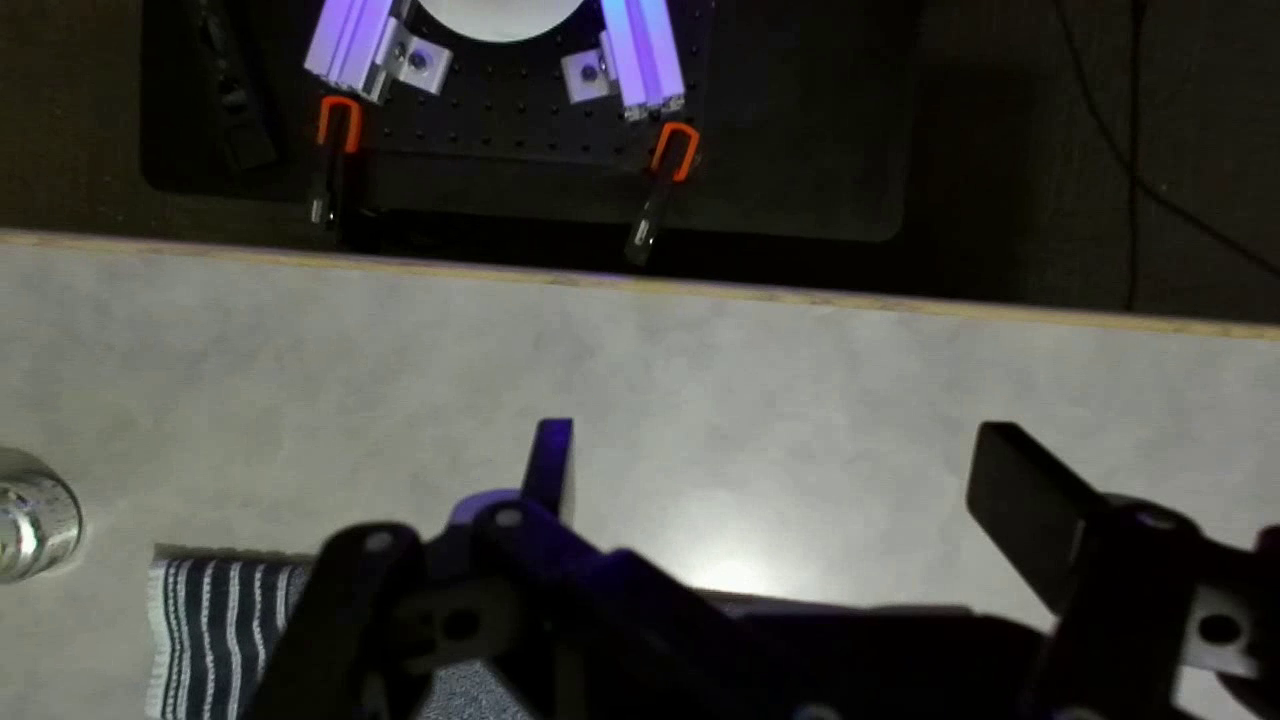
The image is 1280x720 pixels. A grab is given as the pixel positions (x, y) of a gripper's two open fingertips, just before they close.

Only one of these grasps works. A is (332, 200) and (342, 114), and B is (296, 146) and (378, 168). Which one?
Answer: B

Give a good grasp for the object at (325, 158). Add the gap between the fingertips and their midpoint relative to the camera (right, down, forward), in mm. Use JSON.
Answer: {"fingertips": [[308, 163], [364, 173]], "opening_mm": 43, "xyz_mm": [-233, -150, 562]}

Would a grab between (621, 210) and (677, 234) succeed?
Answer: Yes

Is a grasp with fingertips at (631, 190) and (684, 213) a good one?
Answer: Yes

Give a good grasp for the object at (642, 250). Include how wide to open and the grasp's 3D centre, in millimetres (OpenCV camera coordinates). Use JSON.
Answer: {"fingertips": [[635, 184], [683, 205]], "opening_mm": 39, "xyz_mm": [14, -128, 558]}

